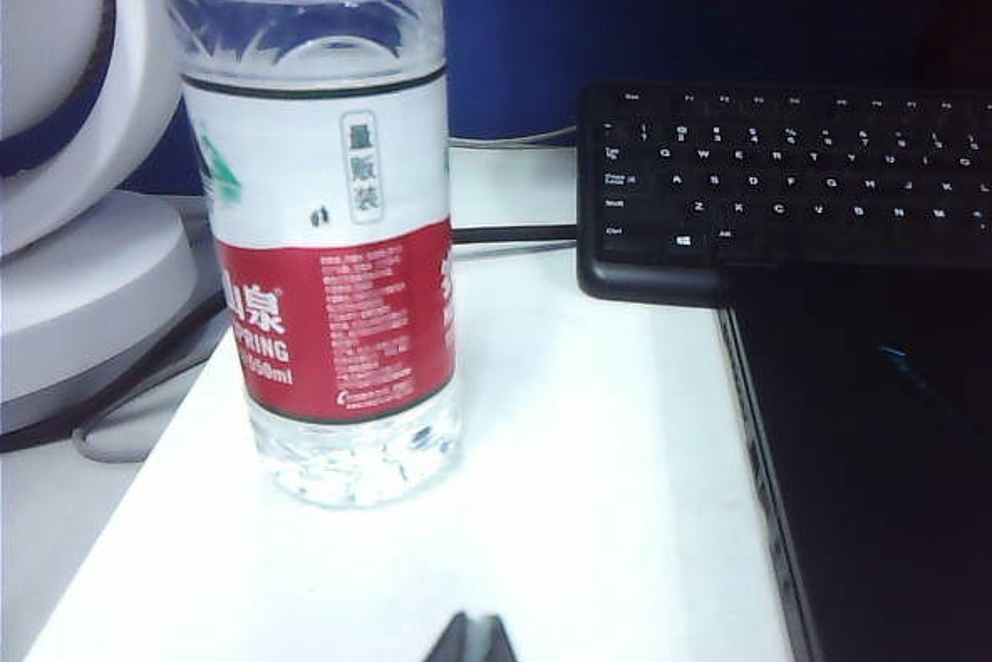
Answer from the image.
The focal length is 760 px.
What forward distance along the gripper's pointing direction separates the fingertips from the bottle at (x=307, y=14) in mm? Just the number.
107
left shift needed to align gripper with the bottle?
Yes.
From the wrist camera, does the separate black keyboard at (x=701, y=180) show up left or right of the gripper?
right
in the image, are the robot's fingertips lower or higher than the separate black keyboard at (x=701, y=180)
Lower.
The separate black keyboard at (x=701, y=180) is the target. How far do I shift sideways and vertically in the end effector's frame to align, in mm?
right: 80 / down: 43
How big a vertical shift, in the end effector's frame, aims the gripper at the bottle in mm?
up: 57
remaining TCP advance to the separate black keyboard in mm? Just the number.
295
